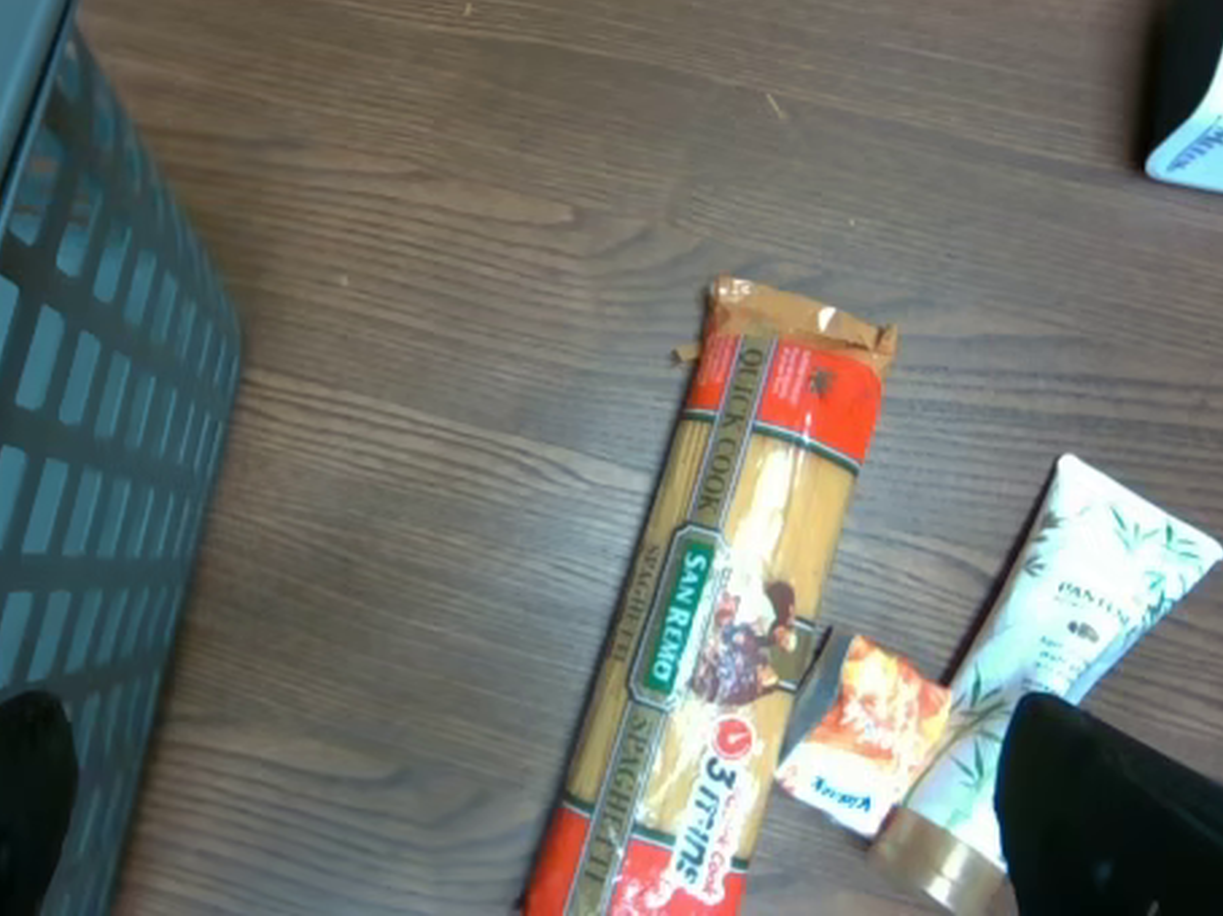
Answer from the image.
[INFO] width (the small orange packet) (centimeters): 5.7
